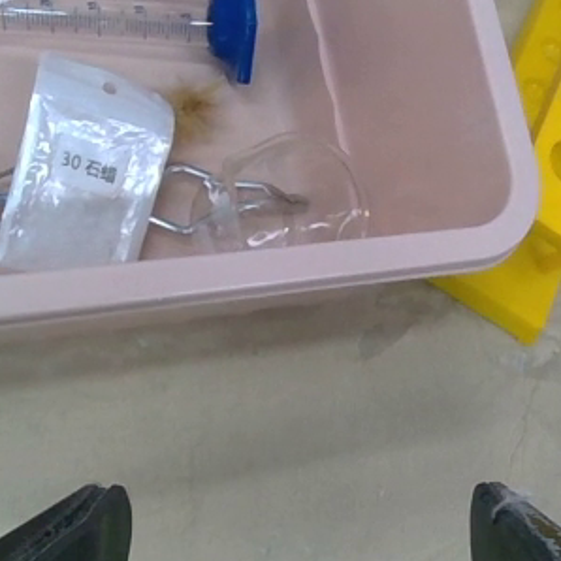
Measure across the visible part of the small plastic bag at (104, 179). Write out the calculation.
Actual size: about 5.6 cm
Edge pixels: (19, 158), (155, 192)
Size in the image = sqrt((155 - 19)^2 + (192 - 158)^2) = 140 px
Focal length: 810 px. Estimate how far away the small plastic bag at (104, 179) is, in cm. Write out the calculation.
Depth = focal length * actual size / size in the image = 810 * 5.6 / 140 = 32.4 cm
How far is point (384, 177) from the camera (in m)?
0.344
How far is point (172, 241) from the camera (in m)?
0.363
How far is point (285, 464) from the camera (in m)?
0.374
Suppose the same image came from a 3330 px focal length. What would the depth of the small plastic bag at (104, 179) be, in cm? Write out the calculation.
Depth = focal length * actual size / size in the image = 3330 * 5.6 / 140 = 133.2 cm
